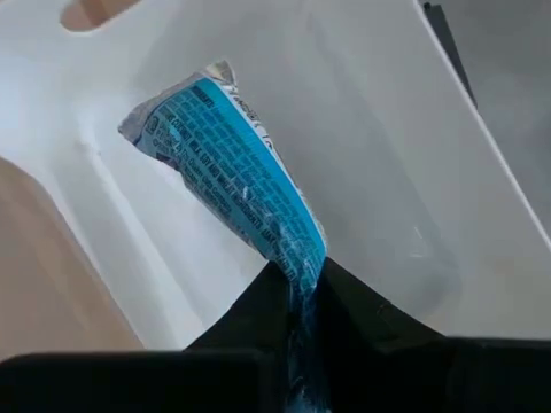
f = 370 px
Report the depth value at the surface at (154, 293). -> 189 mm, roughly.
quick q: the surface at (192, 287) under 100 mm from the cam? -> No.
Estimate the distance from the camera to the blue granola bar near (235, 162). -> Around 89 mm.
